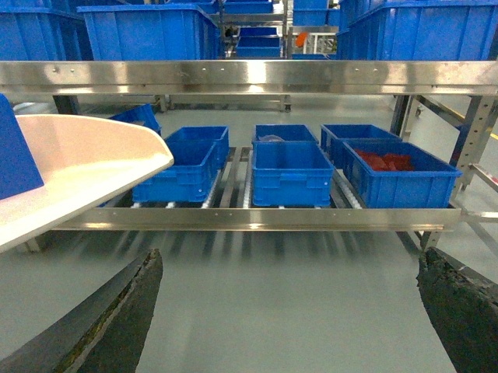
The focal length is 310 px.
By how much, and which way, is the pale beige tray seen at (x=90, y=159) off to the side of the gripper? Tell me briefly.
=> My estimate is 172 mm left.
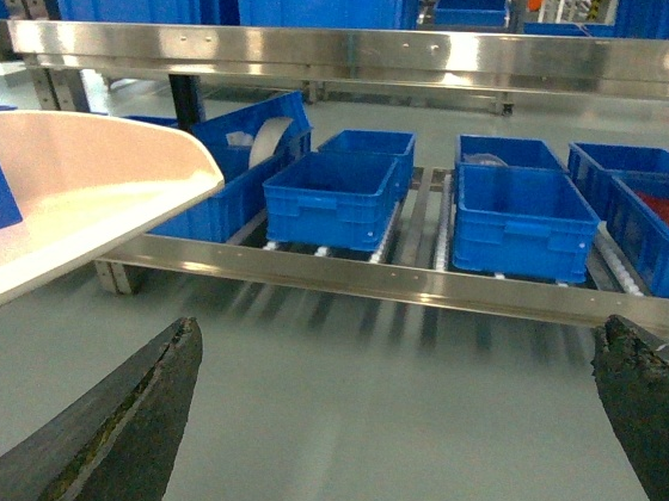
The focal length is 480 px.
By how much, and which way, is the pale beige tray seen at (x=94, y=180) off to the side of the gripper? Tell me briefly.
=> My estimate is 172 mm left.
